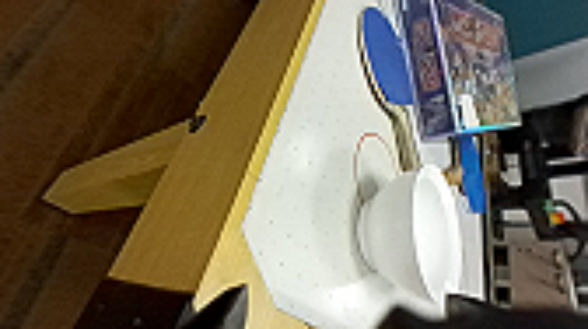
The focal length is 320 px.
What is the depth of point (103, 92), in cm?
93.1
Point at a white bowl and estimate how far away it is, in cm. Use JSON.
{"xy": [407, 232], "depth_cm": 30.8}
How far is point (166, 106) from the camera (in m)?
1.075
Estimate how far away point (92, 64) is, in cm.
92.2
